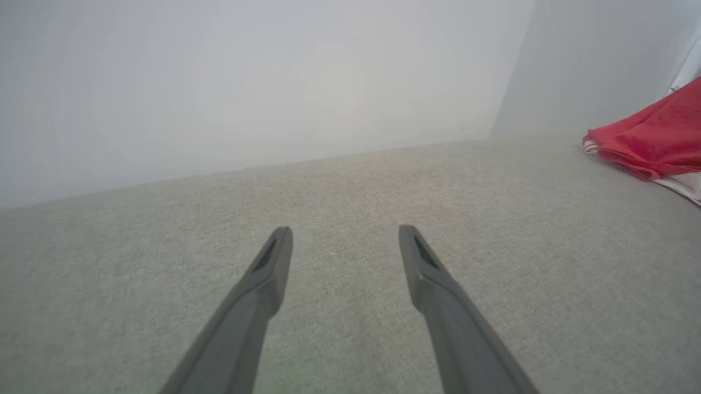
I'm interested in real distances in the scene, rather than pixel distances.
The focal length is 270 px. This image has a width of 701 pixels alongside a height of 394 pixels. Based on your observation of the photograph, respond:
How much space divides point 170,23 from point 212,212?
0.28m

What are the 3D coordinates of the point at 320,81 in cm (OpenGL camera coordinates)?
(-4.7, 18.4, -45.4)

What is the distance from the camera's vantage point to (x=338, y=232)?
0.21 metres

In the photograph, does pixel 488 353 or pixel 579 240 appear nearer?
pixel 488 353

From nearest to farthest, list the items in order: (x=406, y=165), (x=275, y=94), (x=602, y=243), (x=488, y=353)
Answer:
(x=488, y=353) → (x=602, y=243) → (x=406, y=165) → (x=275, y=94)

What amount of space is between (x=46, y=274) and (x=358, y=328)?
22.1 cm

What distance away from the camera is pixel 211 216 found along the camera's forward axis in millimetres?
229

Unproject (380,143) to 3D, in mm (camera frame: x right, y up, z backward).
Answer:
(67, 99, -566)

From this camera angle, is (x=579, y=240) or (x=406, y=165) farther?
(x=406, y=165)

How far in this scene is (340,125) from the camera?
510 millimetres

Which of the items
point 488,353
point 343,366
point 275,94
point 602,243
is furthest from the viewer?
point 275,94

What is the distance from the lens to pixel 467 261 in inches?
7.32

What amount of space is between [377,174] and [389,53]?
0.30 meters

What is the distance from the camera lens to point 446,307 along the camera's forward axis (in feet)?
0.24

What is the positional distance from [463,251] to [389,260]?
5.5 centimetres

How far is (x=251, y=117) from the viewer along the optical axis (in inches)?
17.36

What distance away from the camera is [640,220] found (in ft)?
0.76

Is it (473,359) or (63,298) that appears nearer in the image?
(473,359)

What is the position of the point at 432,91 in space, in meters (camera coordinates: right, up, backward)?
(0.173, 0.206, -0.553)

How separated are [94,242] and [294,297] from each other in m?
0.17

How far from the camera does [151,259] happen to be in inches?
7.45

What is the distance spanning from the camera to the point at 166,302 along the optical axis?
0.525 feet

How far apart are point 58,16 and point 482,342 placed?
466 mm
